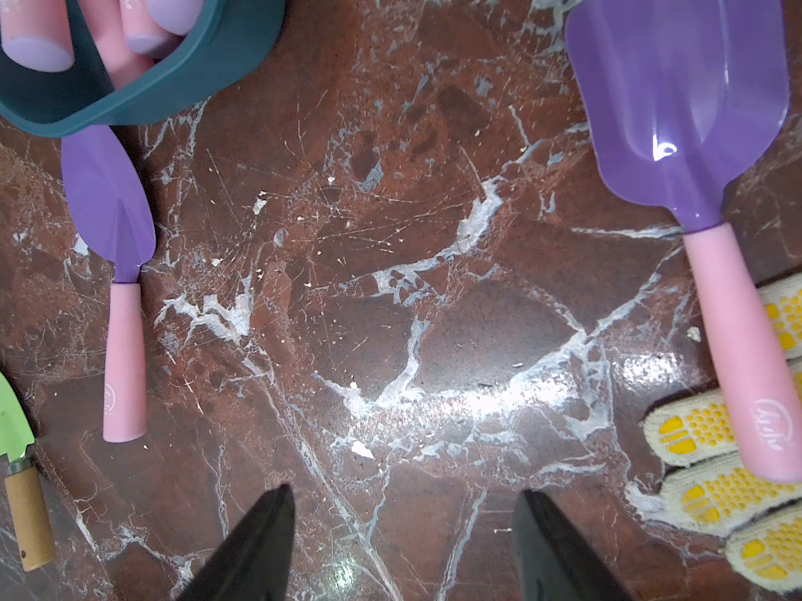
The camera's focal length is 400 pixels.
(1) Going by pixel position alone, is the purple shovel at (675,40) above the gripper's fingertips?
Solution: Yes.
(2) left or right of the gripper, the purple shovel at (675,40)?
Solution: Right.
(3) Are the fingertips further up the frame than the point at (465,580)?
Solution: Yes.
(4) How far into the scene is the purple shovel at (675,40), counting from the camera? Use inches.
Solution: 6 in.
